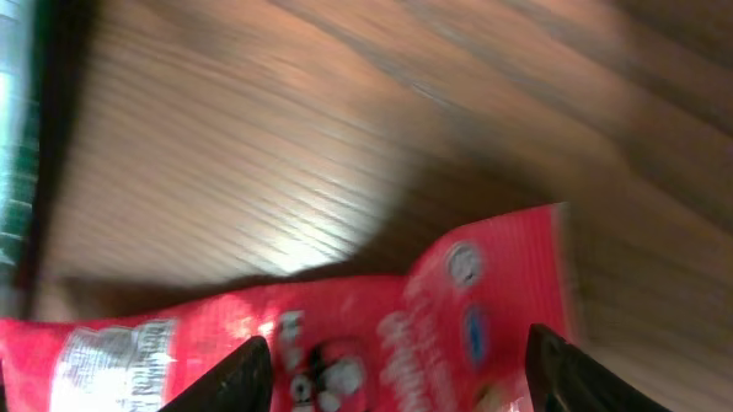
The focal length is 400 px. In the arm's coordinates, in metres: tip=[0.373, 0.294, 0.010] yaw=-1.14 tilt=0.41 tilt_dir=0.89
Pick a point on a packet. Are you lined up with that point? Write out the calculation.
Packet: at (397, 348)
Going straight down, the gripper lands at: (389, 364)
Offset right in the picture ≈ 0.002 m
Offset up in the picture ≈ 0.004 m
Picture right, in the arm's axes = (cos(yaw), sin(yaw)) = (cos(-1.14), sin(-1.14)) = (0.418, -0.909)
Picture up, in the arm's axes = (-sin(yaw), cos(yaw)) = (0.909, 0.418)
Move = offset right * picture right + offset up * picture up = 0.002 * (0.418, -0.909) + 0.004 * (0.909, 0.418) = (0.004, 0.000) m
New position = tip + move = (0.373, 0.294) + (0.004, 0.000) = (0.377, 0.294) m
Length of the move = sqrt(0.004^2 + 0.000^2) = 0.004 m
Lined up (within 0.02 m)? 0.004 < 0.02, so yes
